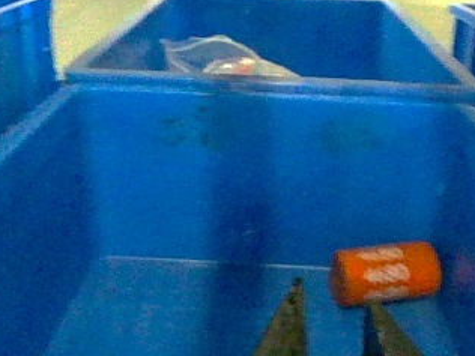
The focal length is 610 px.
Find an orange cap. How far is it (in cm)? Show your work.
Position in the image: (387, 274)
Edge pixels: (331, 280), (440, 267)
Size in the image = sqrt((440 - 331)^2 + (280 - 267)^2) = 110 px
Real size ≈ 8.6 cm
Distance = focal length * real size / size in the image = 610 * 8.6 / 110 = 47.7 cm
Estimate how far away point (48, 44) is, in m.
0.91
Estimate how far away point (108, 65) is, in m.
0.57
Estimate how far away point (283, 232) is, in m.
0.52
